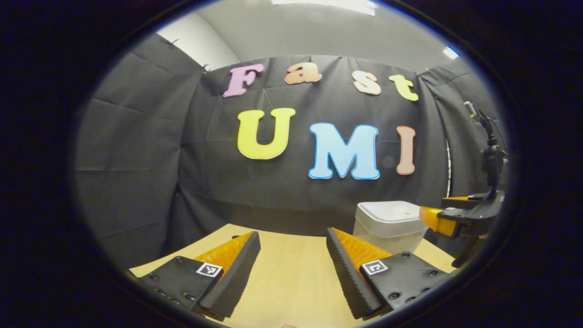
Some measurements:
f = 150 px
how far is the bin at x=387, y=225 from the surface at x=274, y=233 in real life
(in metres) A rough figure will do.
0.49 metres.
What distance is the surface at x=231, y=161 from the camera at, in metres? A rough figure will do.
0.64 metres.
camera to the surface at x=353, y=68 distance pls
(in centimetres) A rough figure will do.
57 centimetres.
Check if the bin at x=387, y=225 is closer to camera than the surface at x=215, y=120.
Yep.
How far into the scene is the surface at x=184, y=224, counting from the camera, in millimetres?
668 millimetres.
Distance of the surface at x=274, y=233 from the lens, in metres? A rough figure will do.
0.58 metres.
